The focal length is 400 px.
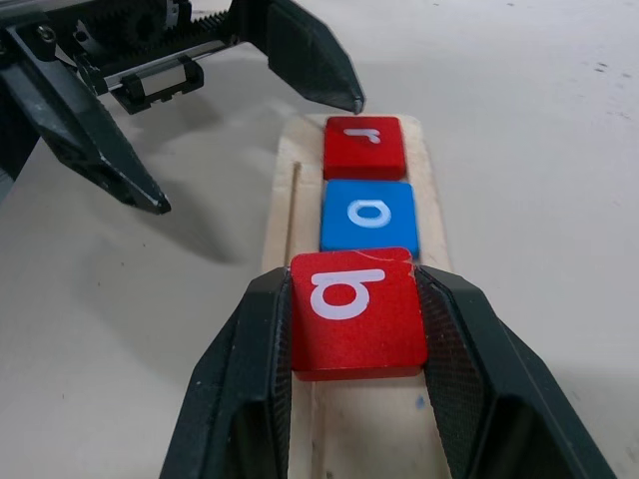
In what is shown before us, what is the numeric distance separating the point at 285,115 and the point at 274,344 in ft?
0.462

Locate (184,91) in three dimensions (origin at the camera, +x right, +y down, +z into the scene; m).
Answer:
(-0.054, -0.061, 0.160)

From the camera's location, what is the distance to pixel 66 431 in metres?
0.104

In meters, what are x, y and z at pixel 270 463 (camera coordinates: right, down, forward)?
(-0.007, 0.036, 0.063)

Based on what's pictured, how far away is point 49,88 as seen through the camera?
10.7 cm

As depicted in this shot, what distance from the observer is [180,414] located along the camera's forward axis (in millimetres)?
57

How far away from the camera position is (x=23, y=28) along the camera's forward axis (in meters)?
0.109

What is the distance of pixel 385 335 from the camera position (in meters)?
0.090

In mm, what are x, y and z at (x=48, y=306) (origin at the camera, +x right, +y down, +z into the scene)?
(-87, 22, 127)

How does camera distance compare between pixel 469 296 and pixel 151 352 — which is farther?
pixel 151 352

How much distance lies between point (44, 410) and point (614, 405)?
6.12 inches

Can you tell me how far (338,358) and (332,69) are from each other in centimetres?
10.0

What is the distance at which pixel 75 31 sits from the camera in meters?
0.128

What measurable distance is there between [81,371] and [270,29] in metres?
0.132

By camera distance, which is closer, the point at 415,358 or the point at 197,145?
the point at 415,358

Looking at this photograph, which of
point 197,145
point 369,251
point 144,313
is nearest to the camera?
point 369,251

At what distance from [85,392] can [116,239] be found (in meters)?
0.055

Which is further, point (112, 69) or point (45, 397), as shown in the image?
point (112, 69)

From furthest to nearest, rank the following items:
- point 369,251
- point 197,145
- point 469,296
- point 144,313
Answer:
point 197,145 → point 144,313 → point 369,251 → point 469,296

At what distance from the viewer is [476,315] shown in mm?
71

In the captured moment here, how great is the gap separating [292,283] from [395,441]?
48 millimetres

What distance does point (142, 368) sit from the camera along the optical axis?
114 mm

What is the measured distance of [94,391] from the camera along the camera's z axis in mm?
110
